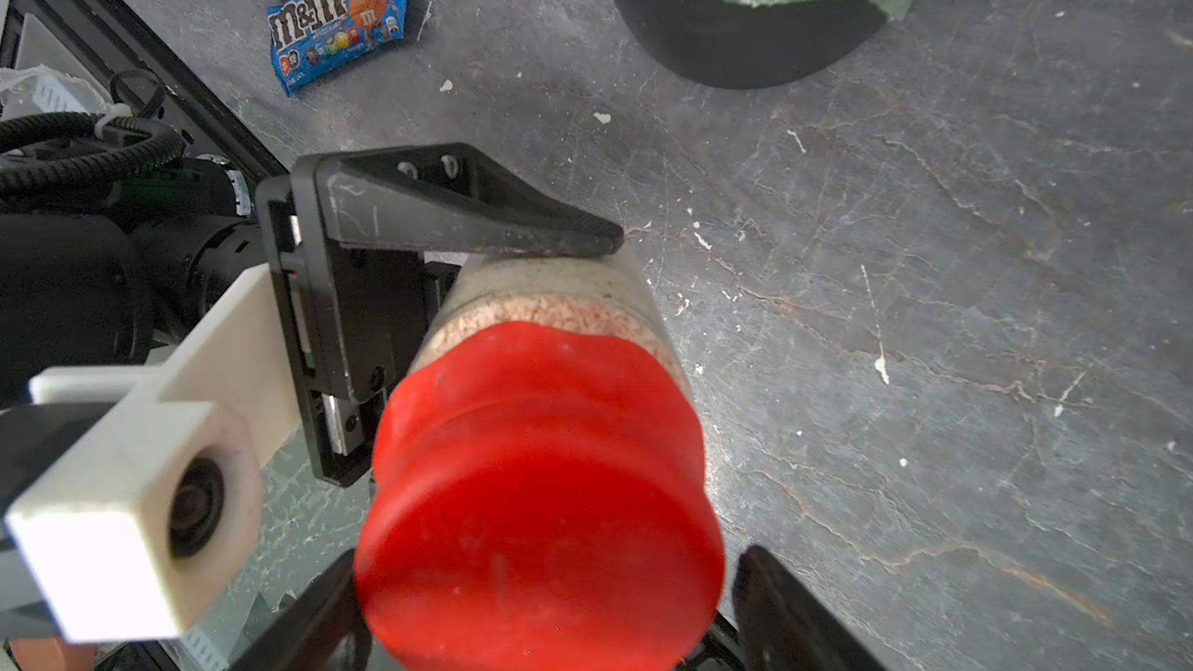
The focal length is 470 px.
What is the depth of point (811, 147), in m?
0.272
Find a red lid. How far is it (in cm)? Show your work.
Location: (537, 540)
Edge pixels: (378, 492), (724, 551)
Apparent size = sqrt((724 - 378)**2 + (551 - 492)**2) = 351 px
Real size ~ 5.8 cm
Depth = focal length * real size / apparent size = 470 * 5.8 / 351 = 7.8 cm
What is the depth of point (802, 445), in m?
0.299
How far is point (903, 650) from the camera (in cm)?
29.9
